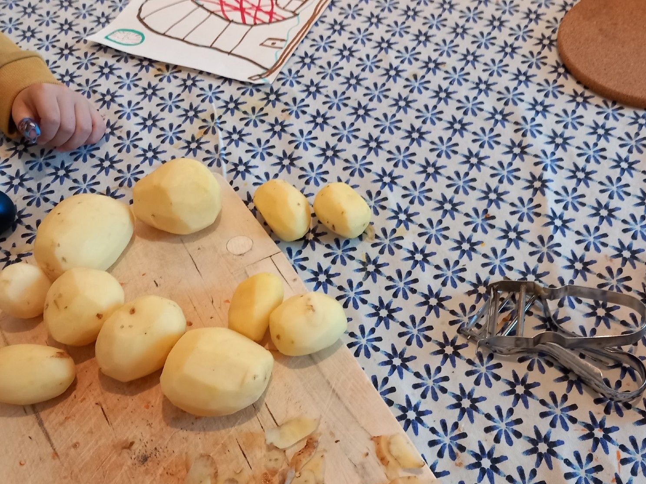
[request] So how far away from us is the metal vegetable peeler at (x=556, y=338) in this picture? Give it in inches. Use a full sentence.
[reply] The distance from the camera to the metal vegetable peeler at (x=556, y=338) is 16.5 inches.
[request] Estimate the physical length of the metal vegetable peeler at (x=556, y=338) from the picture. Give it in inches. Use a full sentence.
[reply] Tip to tip, the metal vegetable peeler at (x=556, y=338) measures about 4.2 inches.
